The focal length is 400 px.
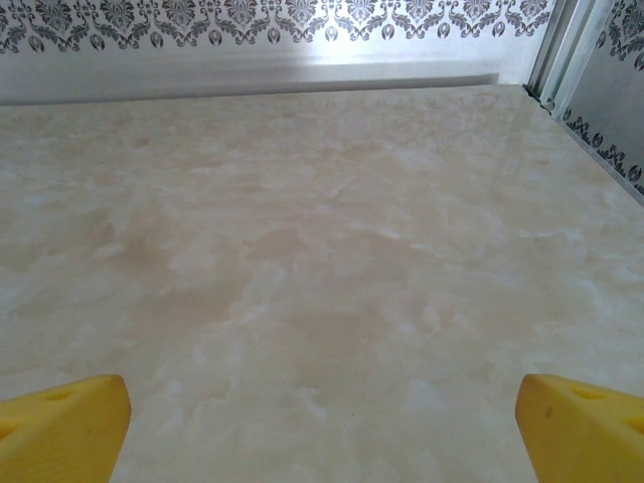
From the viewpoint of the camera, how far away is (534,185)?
29.2 cm

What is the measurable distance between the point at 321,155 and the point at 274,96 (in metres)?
0.120

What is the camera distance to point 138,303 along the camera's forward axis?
21.7 cm

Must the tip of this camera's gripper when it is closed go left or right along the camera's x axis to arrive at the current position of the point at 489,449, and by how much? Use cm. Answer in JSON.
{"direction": "right", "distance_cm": 6.9}

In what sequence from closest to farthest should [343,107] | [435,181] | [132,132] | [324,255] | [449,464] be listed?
[449,464]
[324,255]
[435,181]
[132,132]
[343,107]

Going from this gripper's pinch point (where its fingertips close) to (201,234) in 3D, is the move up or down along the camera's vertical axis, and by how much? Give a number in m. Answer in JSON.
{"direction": "up", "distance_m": 0.042}

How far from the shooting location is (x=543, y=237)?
0.825 ft

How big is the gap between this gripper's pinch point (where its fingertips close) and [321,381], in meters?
0.095

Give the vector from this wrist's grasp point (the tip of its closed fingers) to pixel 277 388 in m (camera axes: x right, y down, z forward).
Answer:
(-0.021, 0.031, 0.089)

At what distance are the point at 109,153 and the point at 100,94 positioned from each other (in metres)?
0.149

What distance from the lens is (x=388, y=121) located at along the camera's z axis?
0.362 m

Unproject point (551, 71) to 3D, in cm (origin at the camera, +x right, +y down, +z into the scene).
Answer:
(25.1, -19.0, 42.8)

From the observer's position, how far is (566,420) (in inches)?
3.03

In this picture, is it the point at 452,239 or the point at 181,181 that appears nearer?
the point at 452,239

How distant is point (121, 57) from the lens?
0.407 m

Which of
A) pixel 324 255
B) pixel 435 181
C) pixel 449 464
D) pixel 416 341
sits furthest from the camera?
pixel 435 181

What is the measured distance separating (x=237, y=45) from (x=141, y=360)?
34.2 cm

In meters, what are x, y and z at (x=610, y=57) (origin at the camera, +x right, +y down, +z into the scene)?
(0.283, -0.184, 0.384)

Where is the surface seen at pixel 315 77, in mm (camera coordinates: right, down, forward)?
(-7, -186, 437)

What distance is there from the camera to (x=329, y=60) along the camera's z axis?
0.427 metres

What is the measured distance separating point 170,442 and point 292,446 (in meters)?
0.052

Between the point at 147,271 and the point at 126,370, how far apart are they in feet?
0.212

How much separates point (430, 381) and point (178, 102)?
1.150 feet

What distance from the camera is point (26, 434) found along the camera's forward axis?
0.065m

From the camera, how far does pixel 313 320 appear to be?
208 mm

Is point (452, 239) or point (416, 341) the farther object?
point (452, 239)
